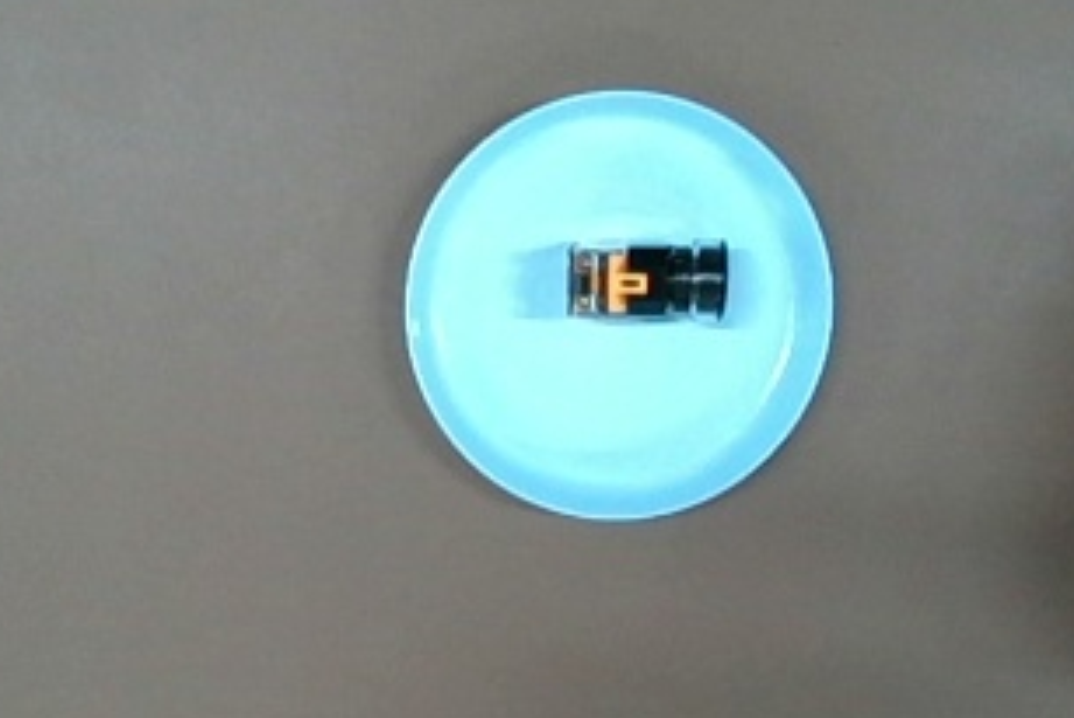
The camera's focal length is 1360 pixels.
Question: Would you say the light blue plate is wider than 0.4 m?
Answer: Nope

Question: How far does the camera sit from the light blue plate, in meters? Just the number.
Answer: 0.613

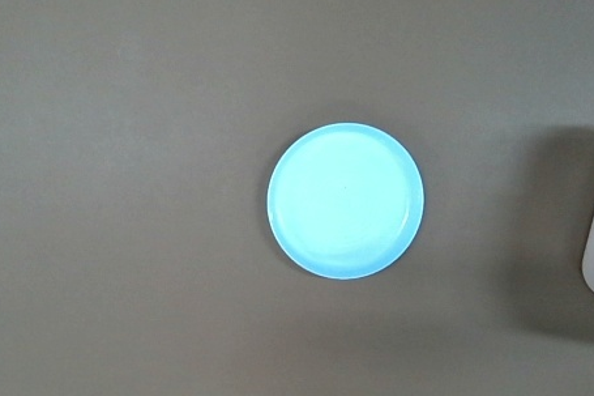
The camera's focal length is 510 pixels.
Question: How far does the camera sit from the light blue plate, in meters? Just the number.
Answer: 0.617

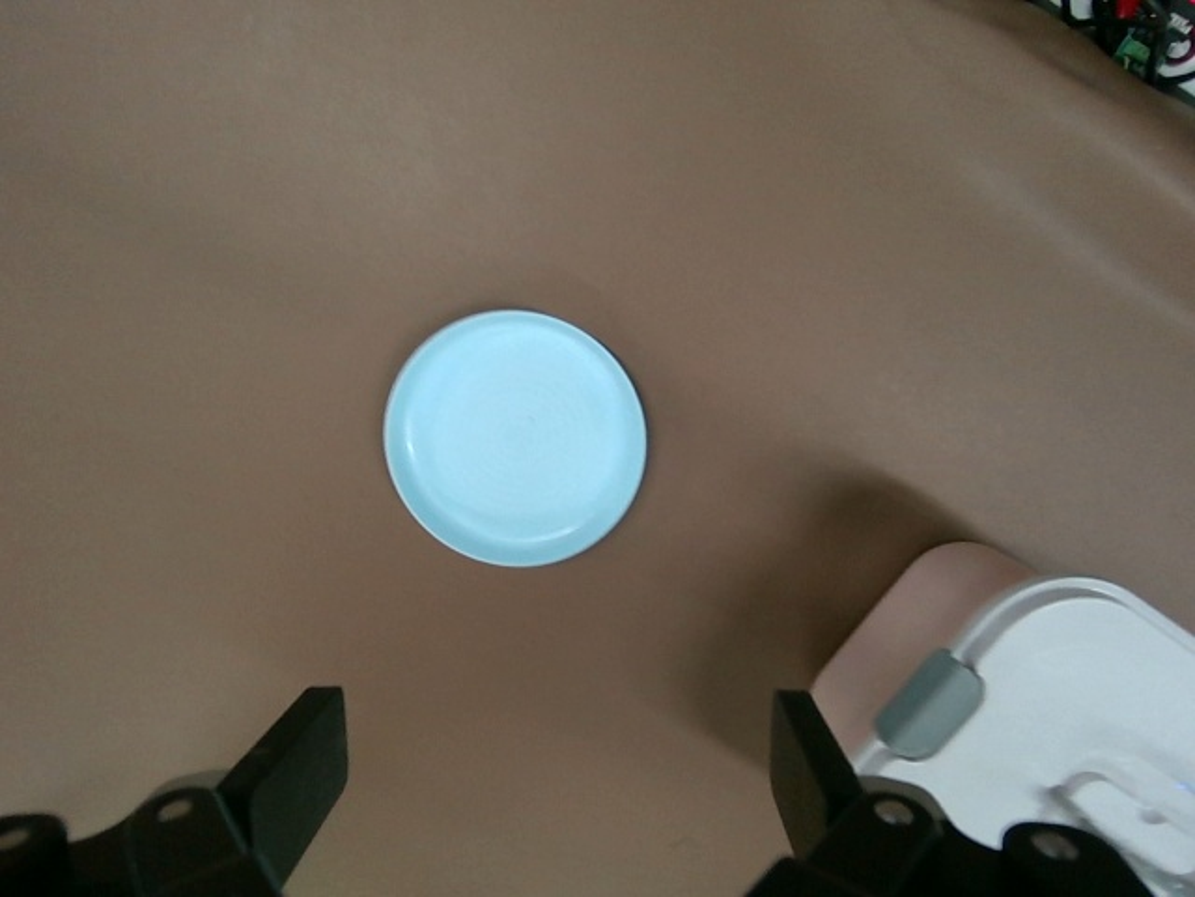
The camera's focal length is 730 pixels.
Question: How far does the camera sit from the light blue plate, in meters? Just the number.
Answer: 0.531

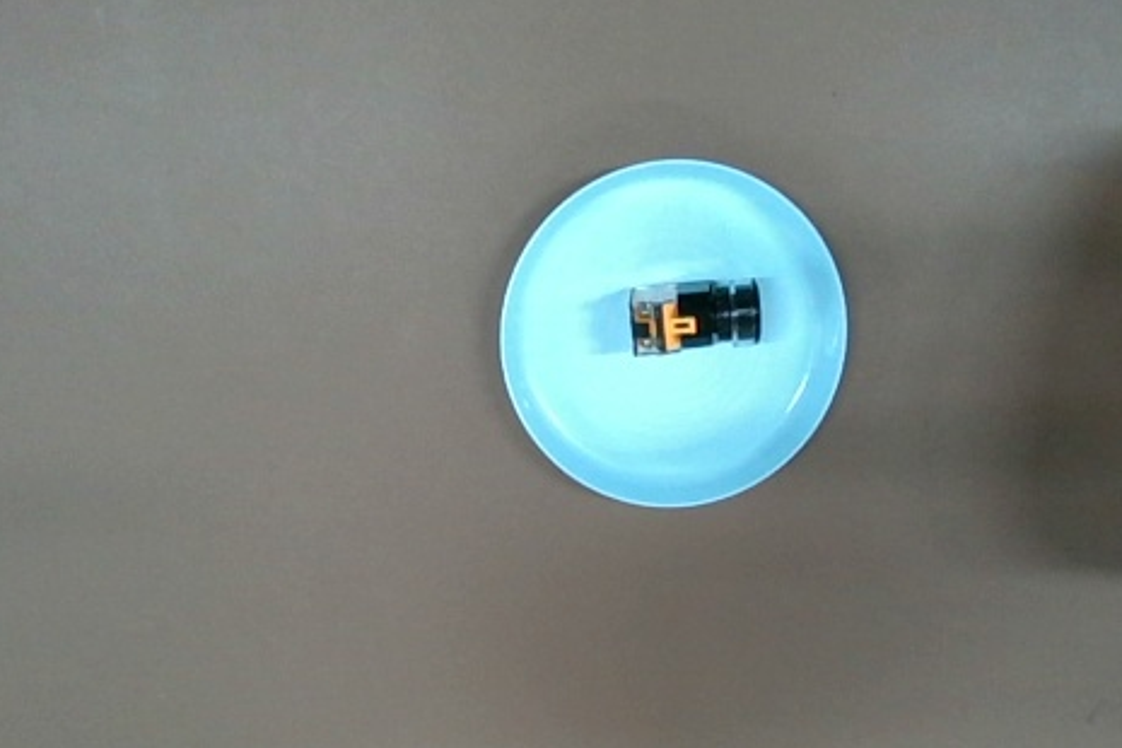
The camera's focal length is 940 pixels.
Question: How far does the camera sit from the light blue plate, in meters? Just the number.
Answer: 0.532

